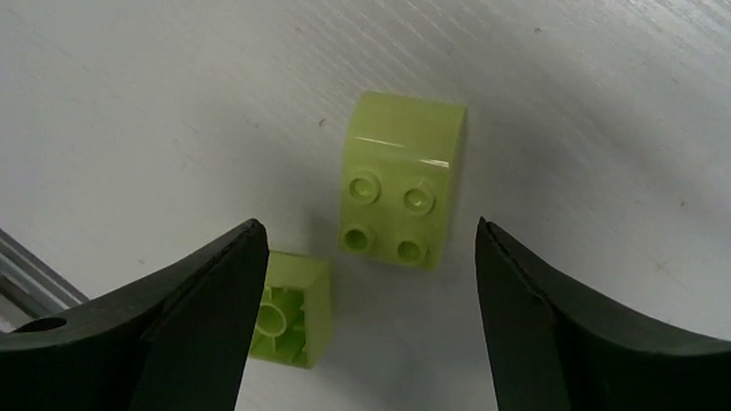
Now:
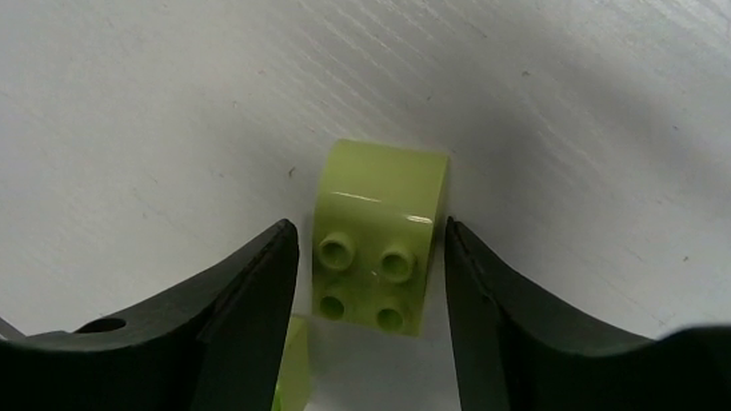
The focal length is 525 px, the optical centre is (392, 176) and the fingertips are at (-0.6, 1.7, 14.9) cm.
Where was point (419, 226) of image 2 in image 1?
[438, 168]
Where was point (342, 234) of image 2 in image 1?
[368, 172]
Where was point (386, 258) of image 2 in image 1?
[408, 193]
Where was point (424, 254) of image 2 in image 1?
[444, 193]
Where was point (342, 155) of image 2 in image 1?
[368, 106]
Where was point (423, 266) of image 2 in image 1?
[443, 204]
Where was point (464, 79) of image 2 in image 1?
[482, 35]
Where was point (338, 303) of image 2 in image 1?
[362, 236]
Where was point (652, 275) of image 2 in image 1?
[652, 220]
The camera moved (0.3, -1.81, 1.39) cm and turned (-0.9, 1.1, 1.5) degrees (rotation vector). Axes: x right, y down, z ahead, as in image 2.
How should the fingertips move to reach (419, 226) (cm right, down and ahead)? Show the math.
Same point in image 1: (438, 168)
Lens distortion: small
Corrected for the turn = (438, 168) rotated by (0.9, -1.1, -1.5) degrees = (428, 159)
Parallax in y = 159 - 226 = -67 px
Pixels from centre = 159 - 176 = -17 px
Depth = (focal length · move down - pixels from centre · move ahead) / parallax = (525 · (-1.81) - (-17) · 1.39) / (-67) = (-950.25 - (-23.63)) / (-67) = -926.62 / (-67) = 13.8 cm
Right of the camera = (x - centre x) · depth / focal length = (419 - 392) · 13.8 / 525 = 0.7 cm
Down from the camera = (y - centre y) · depth / focal length = (226 - 176) · 13.8 / 525 = 1.3 cm
Offset = (right, down, depth) - fingertips = (0.7, 1.3, 13.8) - (-0.6, 1.7, 14.9) = (1.3, -0.4, -1.1) cm
Between the fingers? maybe
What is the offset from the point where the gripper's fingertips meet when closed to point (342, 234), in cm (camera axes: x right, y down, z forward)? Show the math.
Same point in image 1: (368, 172)
Lens distortion: small
Corrected for the turn = (368, 172) rotated by (0.9, -1.1, -1.5) degrees = (358, 165)
Parallax in y = 165 - 234 = -69 px
Pixels from centre = 165 - 176 = -11 px
Depth = (focal length · move down - pixels from centre · move ahead) / parallax = (525 · (-1.81) - (-11) · 1.39) / (-69) = (-950.25 - (-15.29)) / (-69) = -934.96 / (-69) = 13.6 cm
Right of the camera = (x - centre x) · depth / focal length = (342 - 392) · 13.6 / 525 = -1.3 cm
Down from the camera = (y - centre y) · depth / focal length = (234 - 176) · 13.6 / 525 = 1.5 cm
Offset = (right, down, depth) - fingertips = (-1.3, 1.5, 13.6) - (-0.6, 1.7, 14.9) = (-0.7, -0.2, -1.3) cm
Between the fingers? maybe
